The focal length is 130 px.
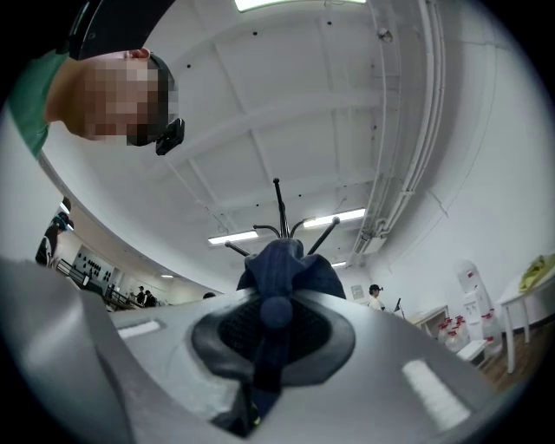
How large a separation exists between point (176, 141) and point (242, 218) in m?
3.410

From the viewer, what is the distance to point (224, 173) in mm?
2657

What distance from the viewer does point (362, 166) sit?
2.530 metres

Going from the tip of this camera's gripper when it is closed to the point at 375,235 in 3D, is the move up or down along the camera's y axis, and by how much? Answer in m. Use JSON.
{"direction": "down", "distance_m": 0.339}

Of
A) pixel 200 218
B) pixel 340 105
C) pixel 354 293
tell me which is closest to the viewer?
pixel 340 105

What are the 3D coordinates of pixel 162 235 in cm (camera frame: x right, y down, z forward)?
(-290.9, 36.1, 266.1)

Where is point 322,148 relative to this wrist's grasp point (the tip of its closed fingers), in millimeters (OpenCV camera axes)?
(873, -1479, 2205)

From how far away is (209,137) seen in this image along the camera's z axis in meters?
2.071

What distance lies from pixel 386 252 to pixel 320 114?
4117mm

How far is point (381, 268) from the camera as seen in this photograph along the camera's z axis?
357.4 cm

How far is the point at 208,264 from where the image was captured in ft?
13.253

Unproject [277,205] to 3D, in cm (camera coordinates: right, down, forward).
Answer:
(-2.6, -38.6, 329.3)

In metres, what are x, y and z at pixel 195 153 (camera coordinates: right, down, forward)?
(-1.709, -1.395, 2.276)

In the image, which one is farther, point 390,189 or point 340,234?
point 340,234

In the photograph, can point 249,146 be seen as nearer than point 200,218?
Yes

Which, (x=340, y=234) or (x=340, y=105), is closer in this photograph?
(x=340, y=105)

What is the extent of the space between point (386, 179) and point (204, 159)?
158.02 inches

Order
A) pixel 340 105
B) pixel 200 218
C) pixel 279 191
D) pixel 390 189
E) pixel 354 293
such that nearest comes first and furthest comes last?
pixel 279 191 < pixel 340 105 < pixel 390 189 < pixel 200 218 < pixel 354 293

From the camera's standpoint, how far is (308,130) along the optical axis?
2070mm

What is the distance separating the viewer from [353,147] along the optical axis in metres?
2.246

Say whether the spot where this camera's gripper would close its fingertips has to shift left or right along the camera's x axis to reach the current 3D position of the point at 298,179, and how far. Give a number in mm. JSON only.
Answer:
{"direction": "right", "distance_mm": 463}

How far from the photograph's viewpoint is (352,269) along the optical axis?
4.901 meters

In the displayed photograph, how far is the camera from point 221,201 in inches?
125.42

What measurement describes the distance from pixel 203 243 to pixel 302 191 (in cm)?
356.0

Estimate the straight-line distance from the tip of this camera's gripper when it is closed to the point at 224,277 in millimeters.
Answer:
5422

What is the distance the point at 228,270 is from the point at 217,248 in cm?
121.4

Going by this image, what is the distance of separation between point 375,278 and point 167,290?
344.10 inches
